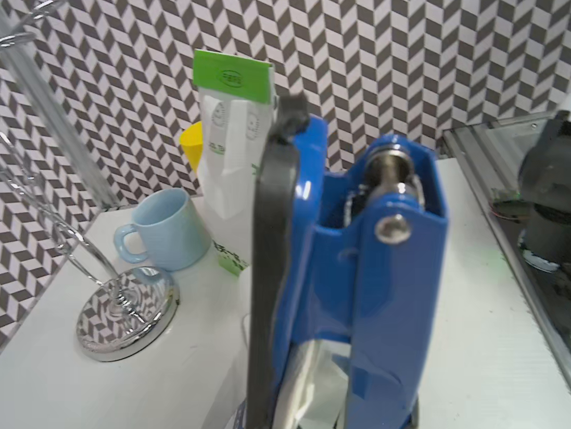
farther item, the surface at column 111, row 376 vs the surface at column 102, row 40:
the surface at column 102, row 40
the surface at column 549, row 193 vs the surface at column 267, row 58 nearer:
the surface at column 549, row 193
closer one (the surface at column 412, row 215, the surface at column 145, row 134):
the surface at column 412, row 215
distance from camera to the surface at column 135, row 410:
14.7 in
